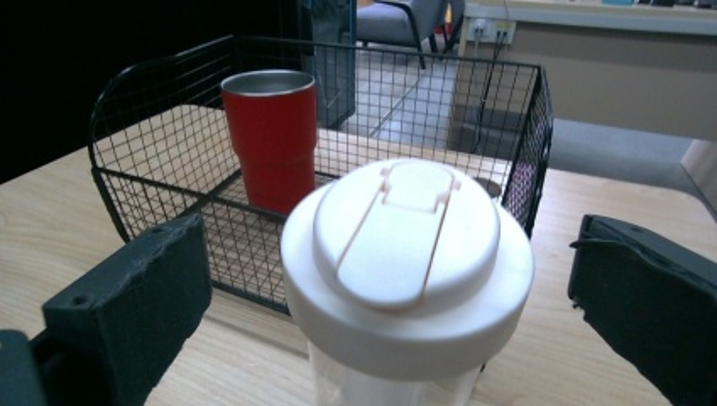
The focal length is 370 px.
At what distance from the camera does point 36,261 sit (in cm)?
34.7

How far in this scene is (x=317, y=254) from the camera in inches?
4.41

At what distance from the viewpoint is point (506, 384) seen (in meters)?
0.25

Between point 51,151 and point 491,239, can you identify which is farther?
point 51,151

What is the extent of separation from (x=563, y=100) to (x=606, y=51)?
21.1cm

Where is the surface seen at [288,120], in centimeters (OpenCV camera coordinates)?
(-6.0, -7.1, 31.8)

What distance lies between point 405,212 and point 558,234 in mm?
333

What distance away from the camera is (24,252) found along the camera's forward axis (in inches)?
14.00

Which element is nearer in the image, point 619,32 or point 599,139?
point 619,32

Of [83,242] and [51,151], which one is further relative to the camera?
[51,151]

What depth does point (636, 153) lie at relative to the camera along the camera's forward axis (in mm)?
1963

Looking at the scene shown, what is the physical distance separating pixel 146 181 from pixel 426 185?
22.9cm

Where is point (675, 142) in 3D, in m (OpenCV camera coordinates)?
(1.798, -0.338, 2.063)

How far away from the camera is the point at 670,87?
1.32 meters

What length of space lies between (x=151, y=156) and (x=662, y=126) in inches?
67.65

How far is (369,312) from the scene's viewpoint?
0.10 metres

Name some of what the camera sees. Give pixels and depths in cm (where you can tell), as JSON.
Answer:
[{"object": "basket", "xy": [153, 195]}, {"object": "bottle", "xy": [406, 254], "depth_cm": 10.4}, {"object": "tumbler", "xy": [273, 141], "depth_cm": 32.3}]

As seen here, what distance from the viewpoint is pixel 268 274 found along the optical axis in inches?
13.10
